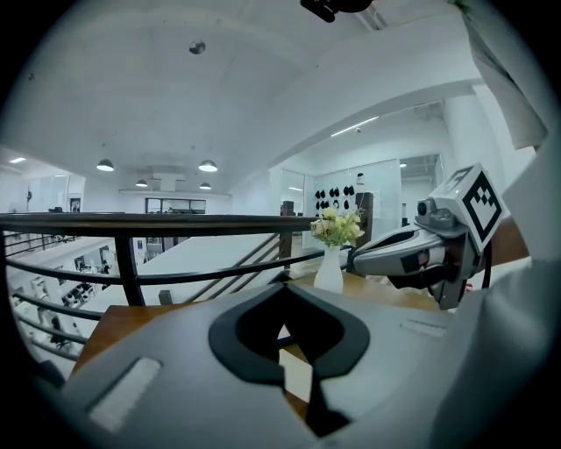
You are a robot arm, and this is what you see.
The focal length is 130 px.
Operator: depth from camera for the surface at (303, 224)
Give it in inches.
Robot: 27
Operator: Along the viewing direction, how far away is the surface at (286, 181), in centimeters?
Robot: 369
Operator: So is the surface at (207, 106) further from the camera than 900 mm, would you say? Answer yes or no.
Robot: Yes.
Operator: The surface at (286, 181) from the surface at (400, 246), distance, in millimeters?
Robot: 3761
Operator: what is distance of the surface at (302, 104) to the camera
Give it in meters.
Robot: 1.73
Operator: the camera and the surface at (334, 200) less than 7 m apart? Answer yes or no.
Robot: Yes.
